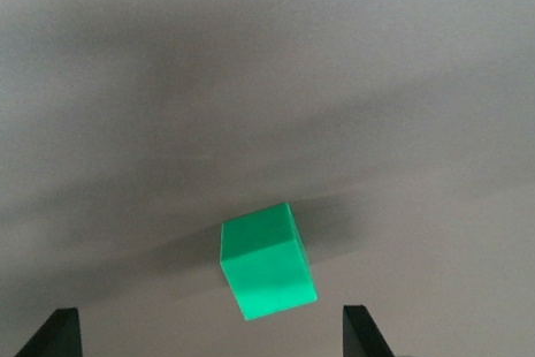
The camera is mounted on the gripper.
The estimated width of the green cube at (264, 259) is 0.037 m.
